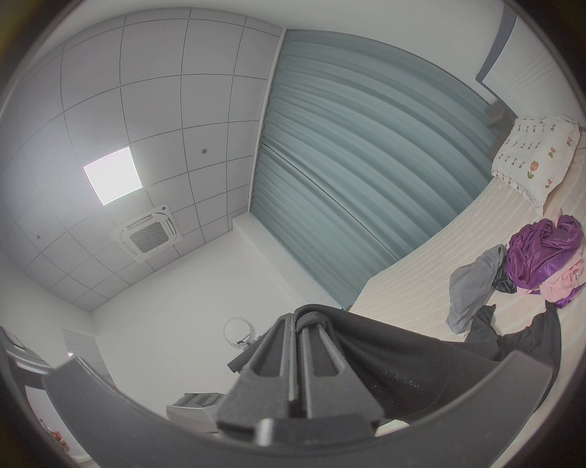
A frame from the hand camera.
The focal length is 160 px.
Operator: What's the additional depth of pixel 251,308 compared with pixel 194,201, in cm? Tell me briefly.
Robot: by 48 cm
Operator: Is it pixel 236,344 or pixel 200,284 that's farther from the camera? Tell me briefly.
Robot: That would be pixel 200,284.
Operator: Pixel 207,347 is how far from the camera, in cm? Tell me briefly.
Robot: Depth: 212 cm.
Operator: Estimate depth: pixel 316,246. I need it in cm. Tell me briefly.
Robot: The camera is 249 cm from pixel 316,246.
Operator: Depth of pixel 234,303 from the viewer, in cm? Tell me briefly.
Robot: Roughly 268 cm from the viewpoint.
